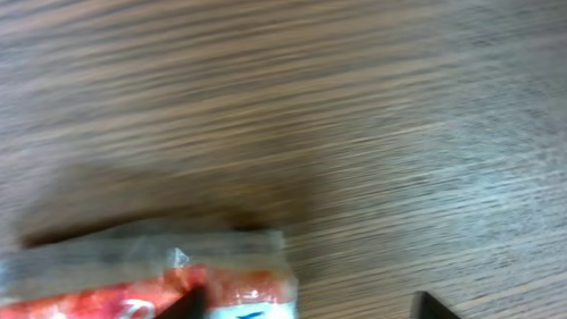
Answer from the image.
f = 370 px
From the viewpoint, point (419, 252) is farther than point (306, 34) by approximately 3 cm.
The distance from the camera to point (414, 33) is 9 cm.
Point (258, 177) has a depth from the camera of 10 cm.
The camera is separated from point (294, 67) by 9 cm.
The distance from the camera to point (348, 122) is 10 cm.
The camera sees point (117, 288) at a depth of 9 cm.
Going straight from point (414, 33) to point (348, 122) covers 3 cm.
